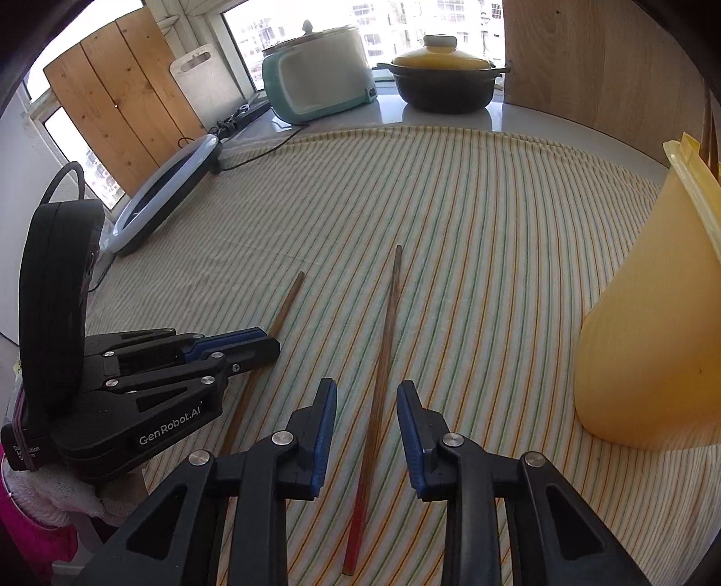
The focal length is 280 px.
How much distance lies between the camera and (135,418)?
0.233 feet

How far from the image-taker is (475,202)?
209 millimetres

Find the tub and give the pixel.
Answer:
(649, 343)

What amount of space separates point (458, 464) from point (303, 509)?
0.111m

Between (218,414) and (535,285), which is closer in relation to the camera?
(218,414)

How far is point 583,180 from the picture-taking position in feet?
0.661

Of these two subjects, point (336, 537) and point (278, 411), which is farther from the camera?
point (278, 411)

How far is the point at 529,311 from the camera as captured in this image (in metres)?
0.157

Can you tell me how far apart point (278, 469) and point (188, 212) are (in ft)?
1.185

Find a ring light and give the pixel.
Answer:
[158,194]

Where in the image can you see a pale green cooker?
(316,77)

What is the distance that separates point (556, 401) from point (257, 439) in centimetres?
18.6

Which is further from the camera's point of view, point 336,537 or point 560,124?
point 560,124

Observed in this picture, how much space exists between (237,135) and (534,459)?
23.81 inches

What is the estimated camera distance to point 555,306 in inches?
6.07

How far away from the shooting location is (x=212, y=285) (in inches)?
8.88

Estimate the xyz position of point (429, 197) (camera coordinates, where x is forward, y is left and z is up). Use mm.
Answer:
(221, -58, 99)

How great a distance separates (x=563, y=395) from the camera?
0.128 meters

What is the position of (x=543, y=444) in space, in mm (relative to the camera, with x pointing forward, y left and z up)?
(119, -102, -75)

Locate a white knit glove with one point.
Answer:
[50, 496]

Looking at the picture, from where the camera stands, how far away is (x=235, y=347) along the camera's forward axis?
0.146m
